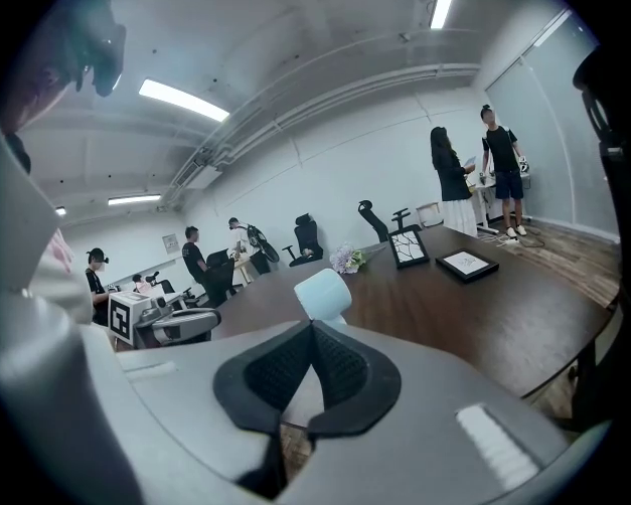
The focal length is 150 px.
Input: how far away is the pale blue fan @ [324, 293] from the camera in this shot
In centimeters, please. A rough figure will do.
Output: 18 centimeters
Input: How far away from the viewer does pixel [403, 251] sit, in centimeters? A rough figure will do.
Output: 50 centimeters
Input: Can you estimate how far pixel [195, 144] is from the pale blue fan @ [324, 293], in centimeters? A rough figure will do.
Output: 385 centimeters
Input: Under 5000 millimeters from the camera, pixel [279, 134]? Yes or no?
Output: yes
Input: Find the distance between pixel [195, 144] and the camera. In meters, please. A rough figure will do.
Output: 2.17 meters
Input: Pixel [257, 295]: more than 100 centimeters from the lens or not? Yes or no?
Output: no
